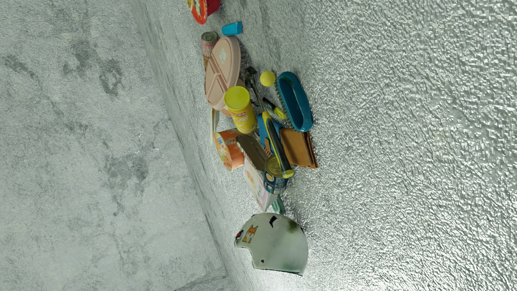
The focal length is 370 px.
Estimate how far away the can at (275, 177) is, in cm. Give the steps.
Edge pixels: (266, 160), (282, 191)
Actual size across the view ≈ 10.5 cm
Size in the image = sqrt((282 - 266)^2 + (191 - 160)^2) = 35 px
Distance = focal length * actual size / size in the image = 370 * 10.5 / 35 = 111.0 cm
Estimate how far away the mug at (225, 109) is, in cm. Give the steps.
Edge pixels: (243, 82), (224, 115)
Actual size across the view ≈ 12.4 cm
Size in the image = sqrt((243 - 224)^2 + (115 - 82)^2) = 38 px
Distance = focal length * actual size / size in the image = 370 * 12.4 / 38 = 120.7 cm
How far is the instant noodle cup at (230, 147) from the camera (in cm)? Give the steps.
Edge pixels: (225, 130), (233, 170)
Actual size across the view ≈ 14.5 cm
Size in the image = sqrt((233 - 225)^2 + (170 - 130)^2) = 41 px
Distance = focal length * actual size / size in the image = 370 * 14.5 / 41 = 130.9 cm
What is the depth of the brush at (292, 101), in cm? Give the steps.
Edge pixels: (282, 72), (307, 130)
Actual size across the view ≈ 14.3 cm
Size in the image = sqrt((307 - 282)^2 + (130 - 72)^2) = 63 px
Distance = focal length * actual size / size in the image = 370 * 14.3 / 63 = 84.0 cm
